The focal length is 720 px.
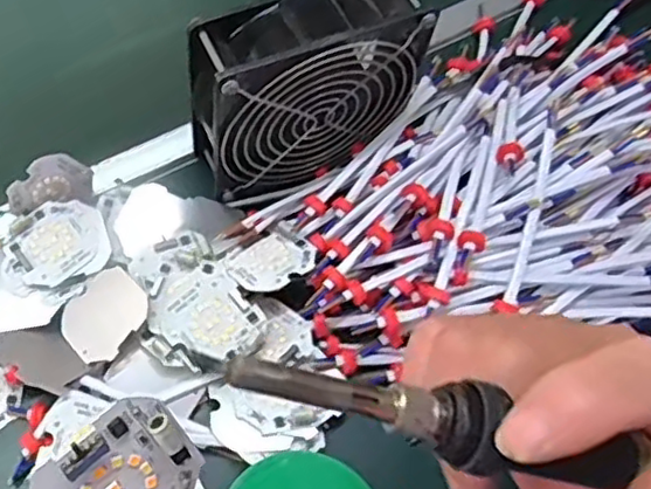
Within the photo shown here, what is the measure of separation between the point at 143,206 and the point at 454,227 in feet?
0.556

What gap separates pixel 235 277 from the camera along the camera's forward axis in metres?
0.380

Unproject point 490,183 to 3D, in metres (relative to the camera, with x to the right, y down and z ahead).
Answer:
(0.087, -0.034, 0.408)

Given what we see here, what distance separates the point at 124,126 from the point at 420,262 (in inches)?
22.47

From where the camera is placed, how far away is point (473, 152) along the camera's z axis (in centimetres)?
41.4

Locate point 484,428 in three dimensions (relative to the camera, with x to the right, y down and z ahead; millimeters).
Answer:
(37, 45, 188)

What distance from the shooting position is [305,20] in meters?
0.344

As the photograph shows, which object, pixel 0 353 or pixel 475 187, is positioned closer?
pixel 0 353

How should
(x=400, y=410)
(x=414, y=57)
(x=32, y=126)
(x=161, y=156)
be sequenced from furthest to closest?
(x=32, y=126) > (x=161, y=156) > (x=414, y=57) > (x=400, y=410)

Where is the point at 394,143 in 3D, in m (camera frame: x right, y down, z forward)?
(0.039, -0.060, 0.431)

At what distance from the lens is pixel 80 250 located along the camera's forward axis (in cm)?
37.8

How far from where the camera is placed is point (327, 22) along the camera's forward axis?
34.3 cm

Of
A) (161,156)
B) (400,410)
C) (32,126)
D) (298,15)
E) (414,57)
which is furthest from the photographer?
(32,126)

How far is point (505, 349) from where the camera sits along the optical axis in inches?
8.30

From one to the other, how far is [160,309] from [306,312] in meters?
0.079

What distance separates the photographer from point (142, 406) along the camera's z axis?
188 millimetres

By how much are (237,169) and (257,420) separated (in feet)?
0.436

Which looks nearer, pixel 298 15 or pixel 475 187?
pixel 298 15

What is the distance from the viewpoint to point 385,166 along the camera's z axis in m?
0.422

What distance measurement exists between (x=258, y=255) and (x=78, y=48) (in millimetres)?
566

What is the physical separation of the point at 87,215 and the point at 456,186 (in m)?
0.203

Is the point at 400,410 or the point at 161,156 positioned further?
the point at 161,156

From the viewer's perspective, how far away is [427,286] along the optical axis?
0.387m
